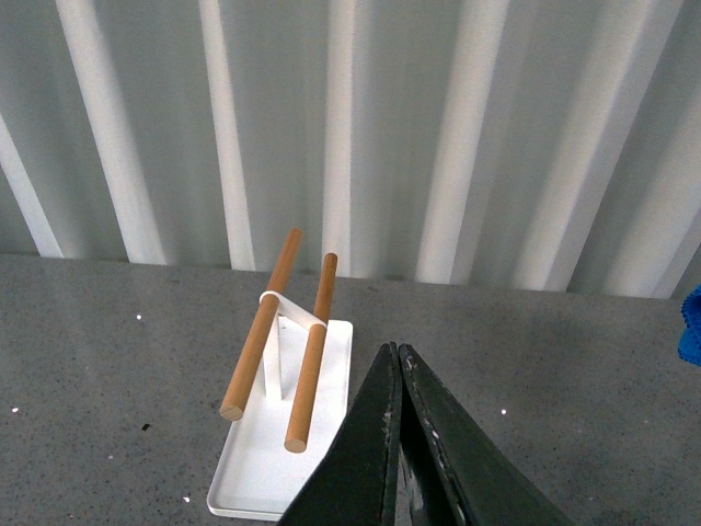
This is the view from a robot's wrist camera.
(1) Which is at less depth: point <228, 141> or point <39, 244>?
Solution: Point <228, 141>
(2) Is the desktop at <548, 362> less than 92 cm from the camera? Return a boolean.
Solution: True
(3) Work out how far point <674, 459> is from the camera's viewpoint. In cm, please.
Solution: Around 42.0 cm
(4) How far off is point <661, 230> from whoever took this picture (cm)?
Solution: Around 59.2 cm
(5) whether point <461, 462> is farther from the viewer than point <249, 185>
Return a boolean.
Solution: False
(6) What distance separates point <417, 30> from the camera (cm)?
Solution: Around 48.8 cm
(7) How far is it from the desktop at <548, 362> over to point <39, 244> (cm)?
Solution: Around 74.6 cm
